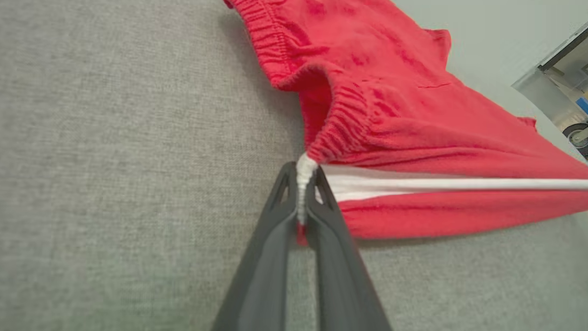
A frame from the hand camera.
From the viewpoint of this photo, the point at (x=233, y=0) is 6 in away.
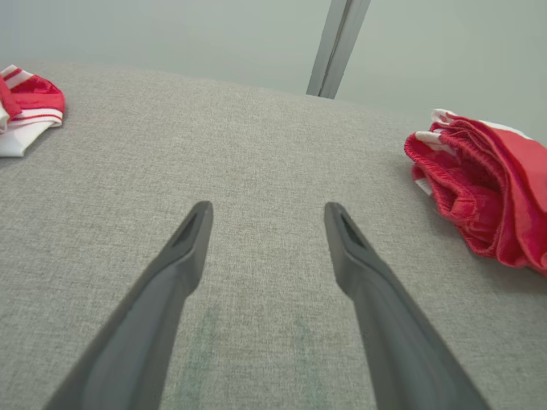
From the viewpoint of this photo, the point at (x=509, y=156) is 7 in away.
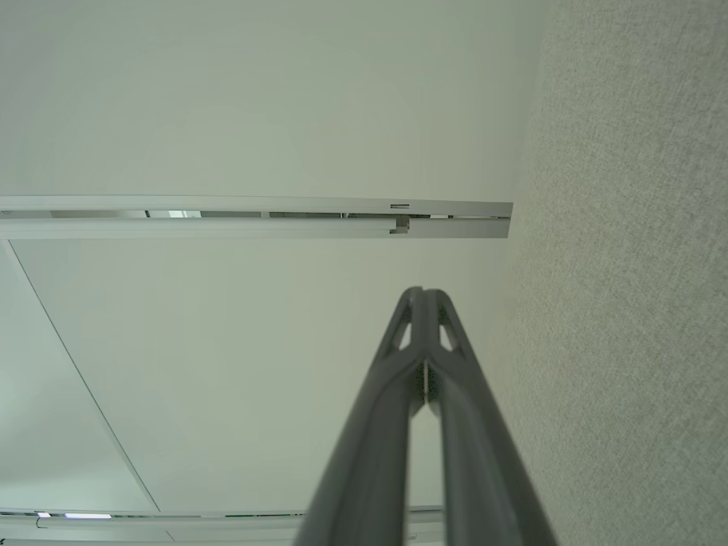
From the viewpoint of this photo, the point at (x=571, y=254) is 10 in away.
